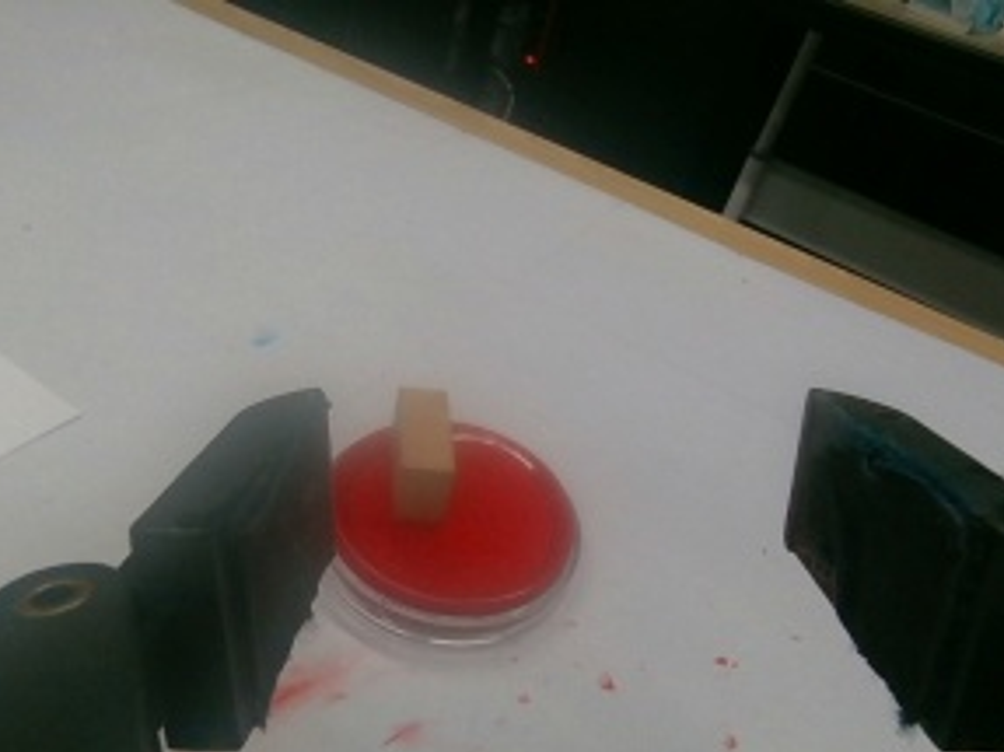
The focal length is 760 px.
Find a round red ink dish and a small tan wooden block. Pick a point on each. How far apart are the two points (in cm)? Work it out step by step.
Round red ink dish: at (456, 582), depth ≈ 20.7 cm
Small tan wooden block: at (425, 417), depth ≈ 22.1 cm
Offset in the image plane ≈ 4.6 cm
Depth offset = 22.1 - 20.7 = 1.4 cm
Total distance = √(offset in the image plane² + depth offset²) = √(4.6² + 1.4²) = 4.8 cm
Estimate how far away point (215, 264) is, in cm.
32.3
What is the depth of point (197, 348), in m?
0.28
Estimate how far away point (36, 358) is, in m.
0.26
